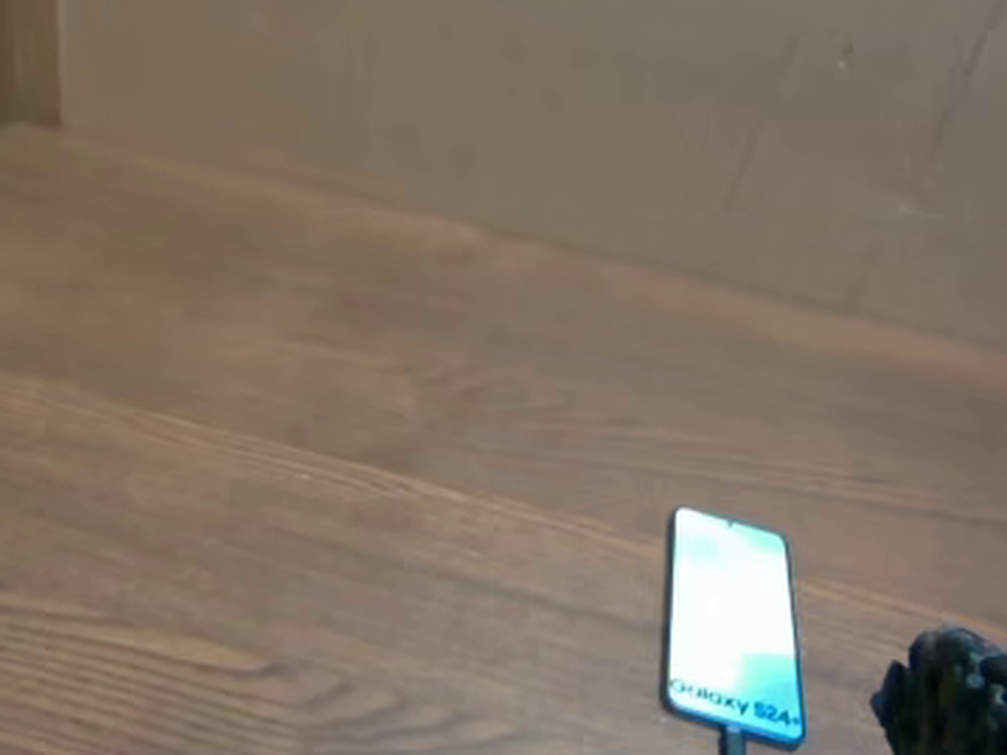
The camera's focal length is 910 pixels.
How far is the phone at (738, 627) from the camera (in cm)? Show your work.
Actual span ≈ 7.7 cm
Endpoints: (668, 625), (794, 630)
Apparent span = √((794 - 668)² + (630 - 625)²) = 126 px
Distance = focal length × actual span / apparent span = 910 × 7.7 / 126 = 55.6 cm
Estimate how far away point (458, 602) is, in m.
0.53
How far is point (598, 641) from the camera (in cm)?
51.8
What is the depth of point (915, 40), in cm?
74.7
